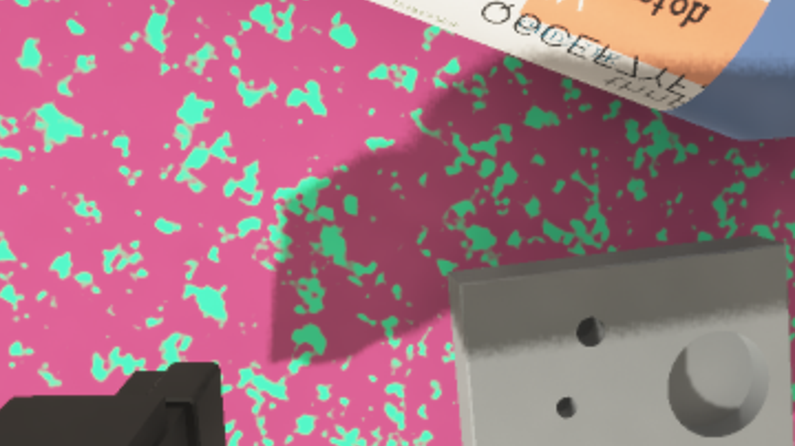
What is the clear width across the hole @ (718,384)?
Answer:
Around 0.023 metres.
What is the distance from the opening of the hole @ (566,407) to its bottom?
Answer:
Around 0.005 metres.
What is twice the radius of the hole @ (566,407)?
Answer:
Around 0.004 metres.
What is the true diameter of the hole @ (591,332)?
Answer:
Around 0.006 metres.
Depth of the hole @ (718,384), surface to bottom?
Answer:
Around 0.007 metres.
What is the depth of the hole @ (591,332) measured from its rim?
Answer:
Around 0.008 metres.
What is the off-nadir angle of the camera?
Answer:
Around 10 deg.
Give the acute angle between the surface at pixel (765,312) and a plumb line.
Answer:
Around 90 deg.
